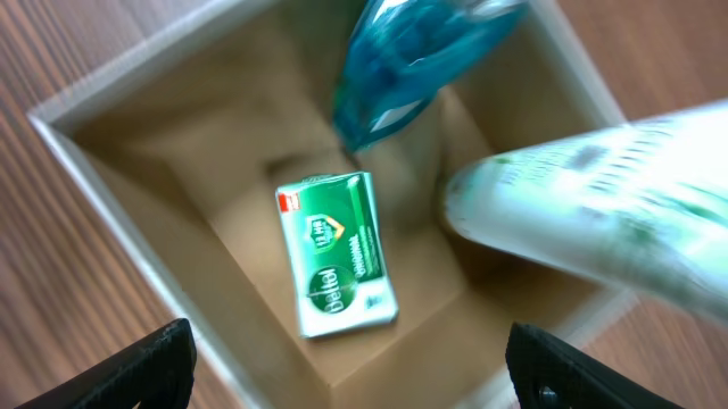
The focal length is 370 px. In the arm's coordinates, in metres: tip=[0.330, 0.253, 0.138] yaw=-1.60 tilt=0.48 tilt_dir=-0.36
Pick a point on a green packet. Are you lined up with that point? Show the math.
Green packet: at (327, 209)
Going straight down, the gripper lands at: (327, 269)
Gap right in the picture ≈ 0.000 m
Gap up in the picture ≈ 0.034 m
Picture right, in the arm's axes = (cos(yaw), sin(yaw)) = (cos(-1.60), sin(-1.60)) = (-0.029, -1.000)
Picture up, in the arm's axes = (-sin(yaw), cos(yaw)) = (1.000, -0.029)
Move = gap right * picture right + gap up * picture up = 0.000 * (-0.029, -1.000) + 0.034 * (1.000, -0.029) = (0.034, -0.001) m
Target = tip + move = (0.330, 0.253) + (0.034, -0.001) = (0.364, 0.252) m
Distance to move = sqrt(0.034^2 + (-0.001)^2) = 0.034 m
Lined up (within 0.02 m)? 0.034 >= 0.02, so no
